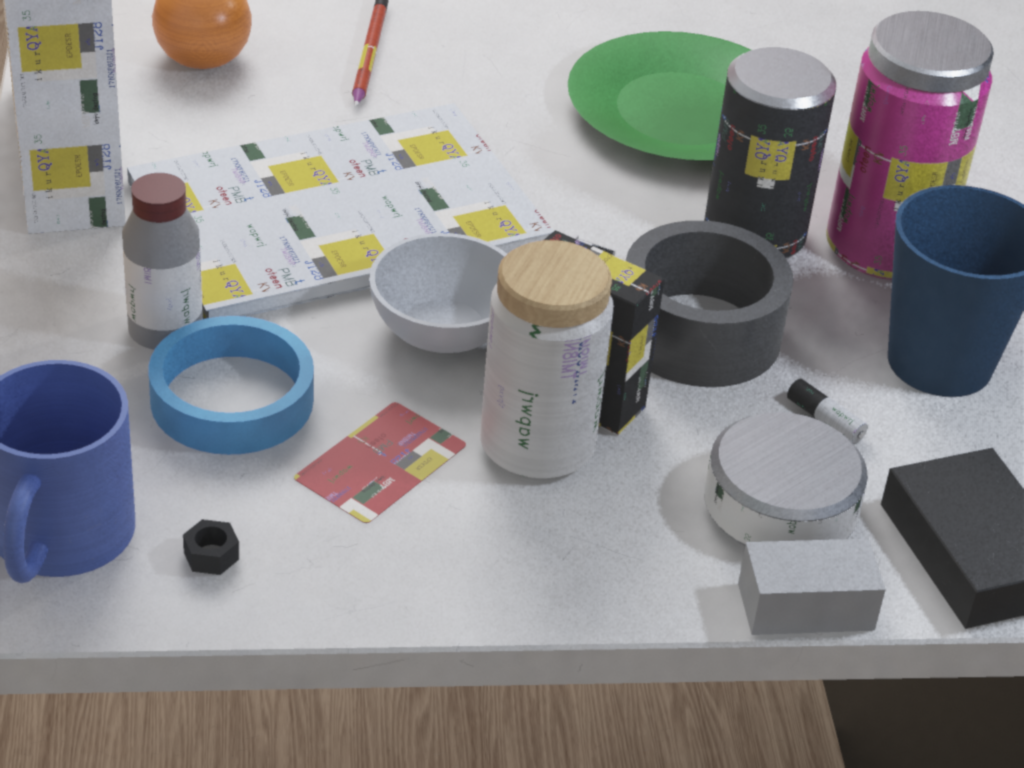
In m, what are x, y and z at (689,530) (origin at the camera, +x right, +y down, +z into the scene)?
(0.096, 0.079, 1.128)

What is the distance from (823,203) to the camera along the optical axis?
4.497 ft

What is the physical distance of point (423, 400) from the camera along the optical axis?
3.918 feet

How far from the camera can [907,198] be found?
3.965 feet

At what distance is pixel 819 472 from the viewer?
1.119m

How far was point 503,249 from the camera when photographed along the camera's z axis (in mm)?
1300

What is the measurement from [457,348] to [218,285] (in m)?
0.153

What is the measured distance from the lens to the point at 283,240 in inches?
50.42

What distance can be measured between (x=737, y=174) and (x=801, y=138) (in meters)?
0.047

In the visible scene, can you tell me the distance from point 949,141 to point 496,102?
0.336 metres

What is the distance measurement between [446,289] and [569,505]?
0.188 m

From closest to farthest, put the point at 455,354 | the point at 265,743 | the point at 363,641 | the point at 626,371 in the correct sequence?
the point at 363,641 → the point at 626,371 → the point at 455,354 → the point at 265,743

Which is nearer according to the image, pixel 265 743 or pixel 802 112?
pixel 802 112

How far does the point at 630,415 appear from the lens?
3.889ft

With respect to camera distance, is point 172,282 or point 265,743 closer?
point 172,282

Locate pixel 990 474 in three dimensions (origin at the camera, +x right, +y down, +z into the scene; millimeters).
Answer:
(259, 49, 1136)

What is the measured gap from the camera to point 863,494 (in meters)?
1.117
